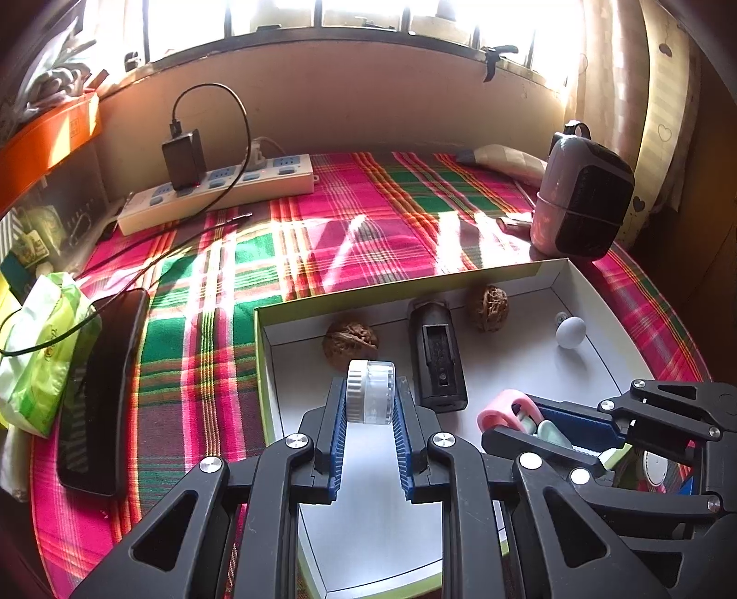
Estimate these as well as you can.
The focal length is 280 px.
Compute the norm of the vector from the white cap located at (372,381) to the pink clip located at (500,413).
5.5 cm.
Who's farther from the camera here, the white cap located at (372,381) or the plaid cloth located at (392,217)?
The plaid cloth.
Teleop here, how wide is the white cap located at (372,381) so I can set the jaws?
1.9 cm.
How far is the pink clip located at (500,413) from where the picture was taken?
10.3 cm.
